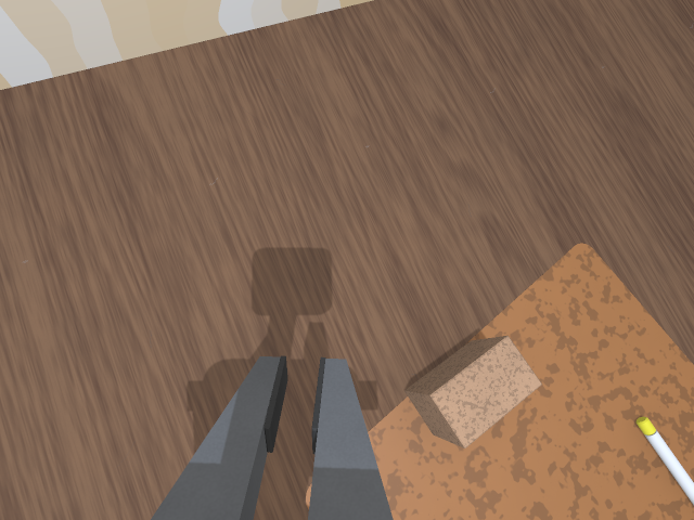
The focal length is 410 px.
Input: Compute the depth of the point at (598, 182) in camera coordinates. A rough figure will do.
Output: The camera is 37 centimetres from the point at (598, 182).
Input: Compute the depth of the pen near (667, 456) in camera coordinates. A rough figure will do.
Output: The camera is 30 centimetres from the pen near (667, 456).
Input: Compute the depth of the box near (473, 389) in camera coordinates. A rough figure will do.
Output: The camera is 25 centimetres from the box near (473, 389).
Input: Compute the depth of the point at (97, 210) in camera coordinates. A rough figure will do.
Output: The camera is 29 centimetres from the point at (97, 210).
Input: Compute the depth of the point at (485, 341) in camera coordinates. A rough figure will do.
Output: The camera is 28 centimetres from the point at (485, 341).
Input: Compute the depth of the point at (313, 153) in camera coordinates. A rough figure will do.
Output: The camera is 33 centimetres from the point at (313, 153).
